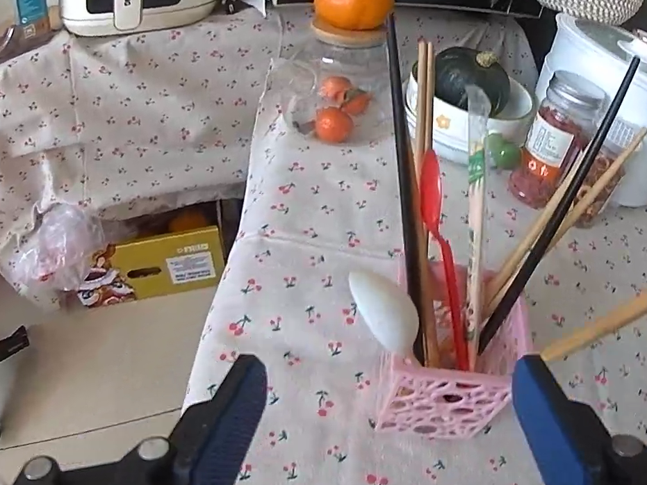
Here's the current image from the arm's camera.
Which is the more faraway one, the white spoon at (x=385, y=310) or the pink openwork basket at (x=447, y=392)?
It's the pink openwork basket.
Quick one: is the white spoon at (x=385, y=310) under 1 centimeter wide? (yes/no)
No.
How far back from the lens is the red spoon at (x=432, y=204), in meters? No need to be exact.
Close to 0.21 meters.
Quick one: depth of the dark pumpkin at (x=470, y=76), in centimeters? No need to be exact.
43 centimeters, roughly.
